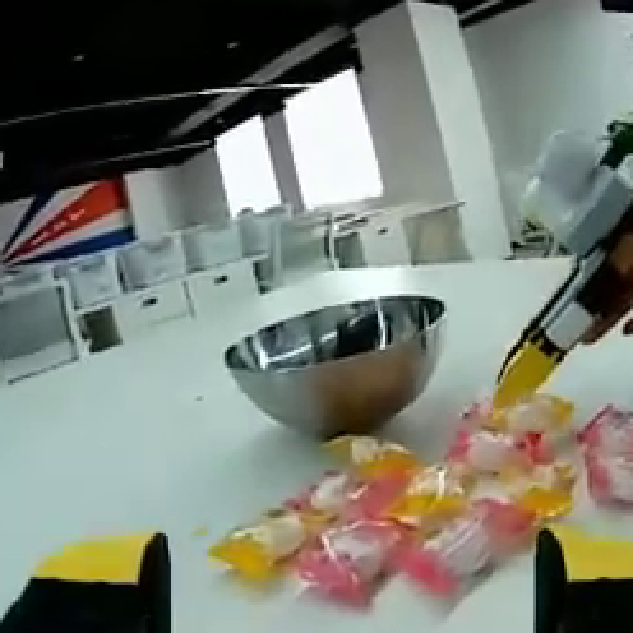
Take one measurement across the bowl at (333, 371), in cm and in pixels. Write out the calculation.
True span ≈ 15.4 cm
Opposite edges: (244, 390), (436, 351)
Span in pixels = sqrt((436 - 244)^2 + (390 - 351)^2) = 196 px
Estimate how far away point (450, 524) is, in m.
0.265
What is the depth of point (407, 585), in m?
0.249
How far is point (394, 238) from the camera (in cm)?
347.4
